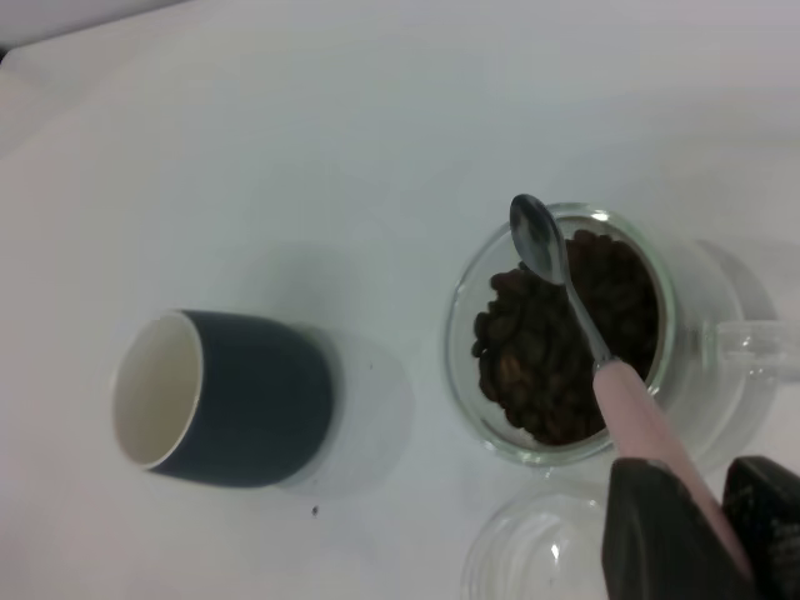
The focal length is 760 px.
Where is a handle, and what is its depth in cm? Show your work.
Pixel: (768, 344)
Edge pixels: (755, 321), (755, 366)
Size in pixels = 366 - 321 = 45 px
Physical size ≈ 1.7 cm
Distance = focal length · physical size / size in pixels = 760 · 1.7 / 45 = 28.7 cm
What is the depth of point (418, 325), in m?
0.392
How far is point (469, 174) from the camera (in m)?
0.392
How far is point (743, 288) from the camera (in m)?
0.291
